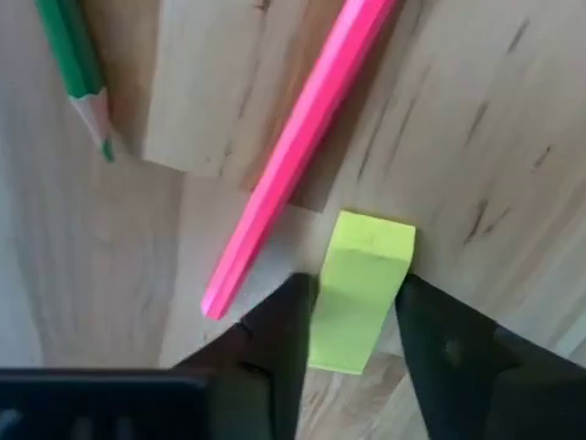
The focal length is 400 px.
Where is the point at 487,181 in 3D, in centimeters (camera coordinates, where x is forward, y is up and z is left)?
(8.1, 0.8, -4.2)

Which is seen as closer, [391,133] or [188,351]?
[391,133]

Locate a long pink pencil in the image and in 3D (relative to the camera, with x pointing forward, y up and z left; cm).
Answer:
[297,146], at (7.8, 1.4, -0.1)

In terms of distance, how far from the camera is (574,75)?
2.73 inches

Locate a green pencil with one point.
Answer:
(76, 67)

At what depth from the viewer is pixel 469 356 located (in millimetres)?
64

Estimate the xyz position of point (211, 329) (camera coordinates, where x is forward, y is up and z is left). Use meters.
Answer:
(0.110, -0.030, 0.022)

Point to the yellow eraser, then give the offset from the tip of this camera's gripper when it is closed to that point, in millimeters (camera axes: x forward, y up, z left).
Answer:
[358, 287], offset (-17, 4, 4)

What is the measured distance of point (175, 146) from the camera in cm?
8.4

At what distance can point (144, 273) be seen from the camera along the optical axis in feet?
0.334

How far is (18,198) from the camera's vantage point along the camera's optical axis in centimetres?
9.4

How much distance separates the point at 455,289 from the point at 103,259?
8.8cm

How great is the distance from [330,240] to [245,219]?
2.0cm

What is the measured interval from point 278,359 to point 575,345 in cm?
9.2

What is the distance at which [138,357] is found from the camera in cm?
11.9

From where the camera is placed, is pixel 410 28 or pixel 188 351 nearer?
pixel 410 28

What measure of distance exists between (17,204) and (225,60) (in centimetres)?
6.0

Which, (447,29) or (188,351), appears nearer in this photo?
(447,29)

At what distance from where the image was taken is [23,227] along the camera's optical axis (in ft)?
0.322

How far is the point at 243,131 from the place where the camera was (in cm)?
8.1
